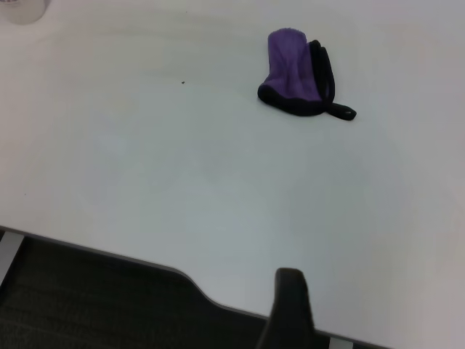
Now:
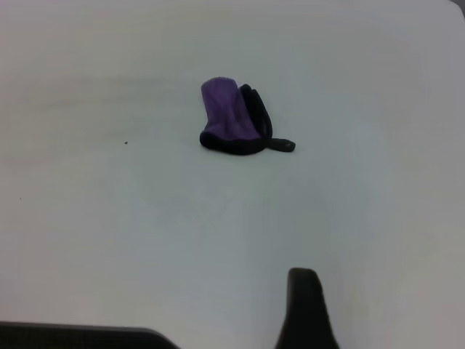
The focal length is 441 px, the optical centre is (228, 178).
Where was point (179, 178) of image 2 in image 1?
[230, 129]
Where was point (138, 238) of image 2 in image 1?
[181, 181]
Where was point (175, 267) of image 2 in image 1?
[213, 217]
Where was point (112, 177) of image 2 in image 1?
[164, 116]
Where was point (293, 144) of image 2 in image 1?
[354, 112]
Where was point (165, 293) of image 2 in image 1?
[199, 239]
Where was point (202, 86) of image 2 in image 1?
[269, 36]
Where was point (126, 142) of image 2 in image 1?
[182, 82]
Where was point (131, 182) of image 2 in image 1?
[183, 124]
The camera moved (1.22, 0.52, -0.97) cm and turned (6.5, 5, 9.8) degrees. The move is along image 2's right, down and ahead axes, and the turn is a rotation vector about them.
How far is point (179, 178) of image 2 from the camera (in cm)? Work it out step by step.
Same point in image 1: (230, 129)
Lens distortion: small
Without the rotation = (230, 129) rotated by (-6.5, -5, -9.8) degrees = (188, 183)
Parallax in x = 188 - 179 = 9 px, too small to triangulate
Depth by eye: about 56.7 cm
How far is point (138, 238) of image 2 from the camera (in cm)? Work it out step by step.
Same point in image 1: (181, 181)
Lens distortion: small
Without the rotation = (181, 181) rotated by (-6.5, -5, -9.8) degrees = (147, 243)
Parallax in x = 147 - 138 = 9 px, too small to triangulate
Depth by eye: about 52.3 cm
